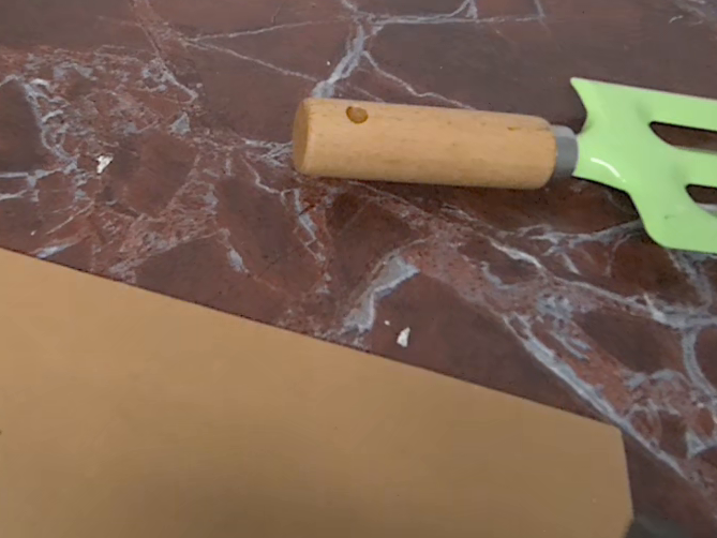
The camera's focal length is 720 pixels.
**Estimate depth: the spot at (273, 3). Give it in millimetres. A rough figure will do. Just the number.**
275

**What is the distance between the camera and the spot at (272, 185), in millimetres? A rough figure will do. Just the number.**
227

**Tell which is farther away: the spot at (164, 362) or the spot at (693, 41).**
spot at (693, 41)

**If I'm looking through this camera, how far away is the spot at (162, 408), in millimetres? A rough figure will do. Just the number.**
180

**Next, the distance between the spot at (272, 185) and the spot at (164, 362). Give it in millimetres. A rough figure will do. Just the number.**
66

